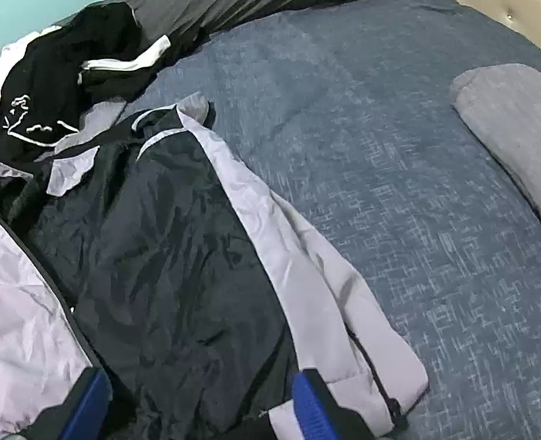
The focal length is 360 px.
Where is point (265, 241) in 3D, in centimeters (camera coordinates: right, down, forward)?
(-0.4, 1.5, 26.6)

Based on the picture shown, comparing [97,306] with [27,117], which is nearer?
[97,306]

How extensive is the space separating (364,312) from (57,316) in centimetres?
28.1

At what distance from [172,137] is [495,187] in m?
0.379

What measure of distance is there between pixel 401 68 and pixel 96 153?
0.525 meters

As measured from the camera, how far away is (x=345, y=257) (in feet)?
1.101

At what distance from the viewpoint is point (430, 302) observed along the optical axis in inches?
11.00

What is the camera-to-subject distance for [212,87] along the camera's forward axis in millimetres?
639

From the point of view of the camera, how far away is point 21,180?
490 millimetres

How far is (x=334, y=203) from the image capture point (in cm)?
38.5

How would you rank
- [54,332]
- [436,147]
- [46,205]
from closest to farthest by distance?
[54,332], [436,147], [46,205]

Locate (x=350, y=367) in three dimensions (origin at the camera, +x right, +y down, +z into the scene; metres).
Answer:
(0.051, 0.086, 0.204)

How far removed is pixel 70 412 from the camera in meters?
0.073

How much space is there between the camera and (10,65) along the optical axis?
2.324ft

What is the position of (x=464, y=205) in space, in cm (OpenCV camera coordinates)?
(20.2, -2.3, 33.6)

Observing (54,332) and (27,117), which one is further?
(27,117)

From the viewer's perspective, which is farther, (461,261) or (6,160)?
(6,160)

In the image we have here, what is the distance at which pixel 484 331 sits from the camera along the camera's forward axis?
24.7cm

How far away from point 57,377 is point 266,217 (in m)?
0.234

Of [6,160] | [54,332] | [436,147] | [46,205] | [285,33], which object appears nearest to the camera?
[54,332]

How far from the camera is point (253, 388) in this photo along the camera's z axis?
0.656 feet

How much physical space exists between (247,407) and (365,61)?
22.96 inches

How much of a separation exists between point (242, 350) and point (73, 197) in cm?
40.2
